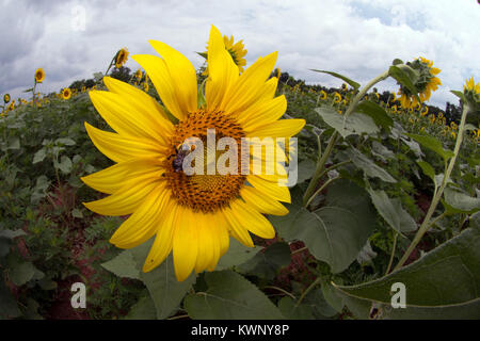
Query: 200 mm: is the yellow petal at <219, 71> farther than that from the camera?
Result: Yes.
Query: What distance separates the sunflower center disc at <204, 183> from the camera?
Result: Depth: 314 mm.
Query: I need to know which is nearer the camera, the green leaf at <332, 225> or pixel <234, 100>.
Result: That's pixel <234, 100>.
Query: Is pixel <32, 248> set back farther from the camera than pixel <452, 264>?
Result: Yes.
